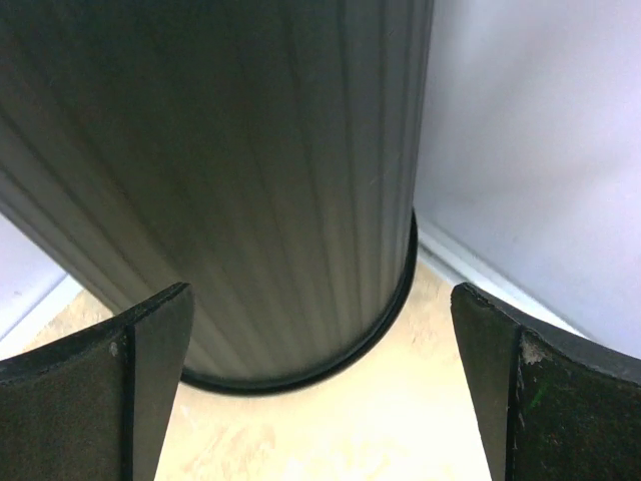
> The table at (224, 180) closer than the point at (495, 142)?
Yep
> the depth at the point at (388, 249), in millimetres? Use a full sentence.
The distance from the camera to the point at (388, 249) is 234 mm.
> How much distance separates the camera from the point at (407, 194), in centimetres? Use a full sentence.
The point at (407, 194) lies at roughly 21.9 cm from the camera.
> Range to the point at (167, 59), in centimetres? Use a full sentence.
Measured from the camera, the point at (167, 59) is 11.1 cm away.
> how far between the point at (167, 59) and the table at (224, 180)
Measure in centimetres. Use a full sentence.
The direct distance between the point at (167, 59) and the table at (224, 180) works out to 4.4 cm.
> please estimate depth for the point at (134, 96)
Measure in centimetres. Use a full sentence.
The distance from the camera to the point at (134, 96) is 11.6 cm.
